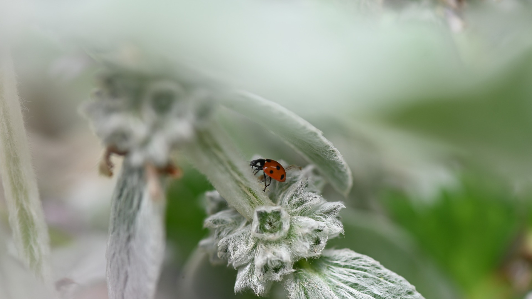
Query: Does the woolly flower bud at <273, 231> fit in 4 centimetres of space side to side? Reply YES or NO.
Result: YES
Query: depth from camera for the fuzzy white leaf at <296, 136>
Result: I'd say 12.9 centimetres.
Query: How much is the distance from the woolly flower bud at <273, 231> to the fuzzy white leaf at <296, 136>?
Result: That's roughly 1.7 centimetres.
